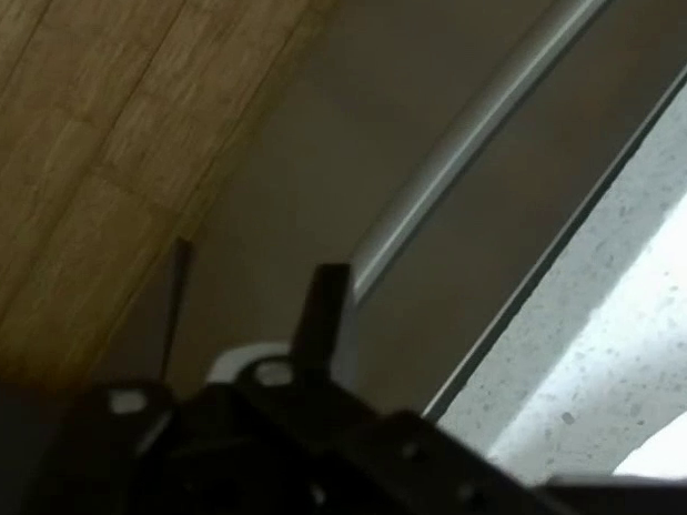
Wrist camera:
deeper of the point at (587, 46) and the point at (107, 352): point at (107, 352)
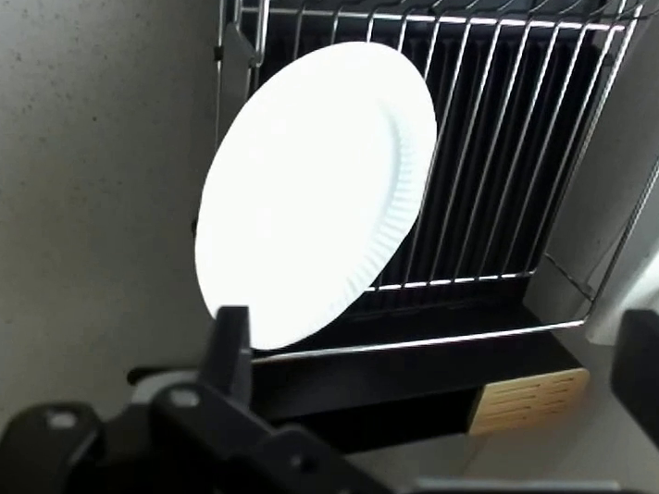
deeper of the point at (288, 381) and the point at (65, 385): point at (65, 385)
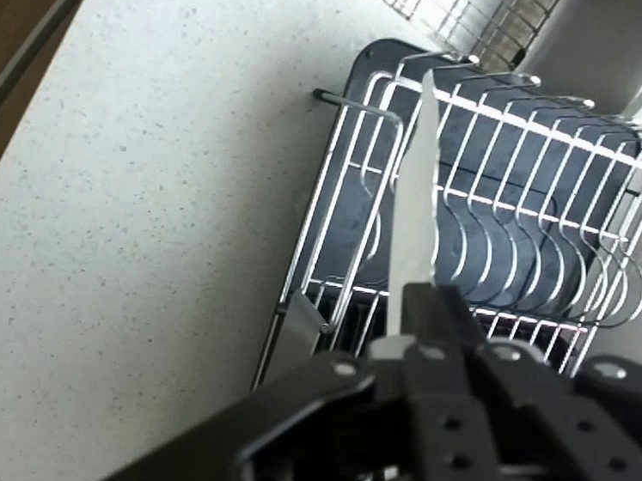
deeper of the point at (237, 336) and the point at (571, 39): point at (571, 39)
